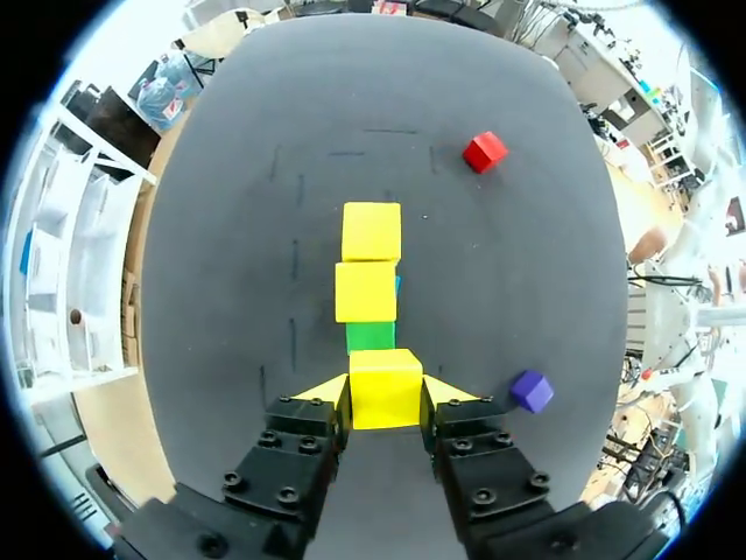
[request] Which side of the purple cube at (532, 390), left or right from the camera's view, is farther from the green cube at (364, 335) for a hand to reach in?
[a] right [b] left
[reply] [a]
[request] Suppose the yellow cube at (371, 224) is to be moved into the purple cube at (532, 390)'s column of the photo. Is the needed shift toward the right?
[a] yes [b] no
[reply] [a]
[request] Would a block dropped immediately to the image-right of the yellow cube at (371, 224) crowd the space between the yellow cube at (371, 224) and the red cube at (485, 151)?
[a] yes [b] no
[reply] [a]
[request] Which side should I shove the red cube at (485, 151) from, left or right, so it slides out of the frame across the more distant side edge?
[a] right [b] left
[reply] [a]
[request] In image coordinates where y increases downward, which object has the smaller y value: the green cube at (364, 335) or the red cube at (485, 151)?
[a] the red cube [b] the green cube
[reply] [a]
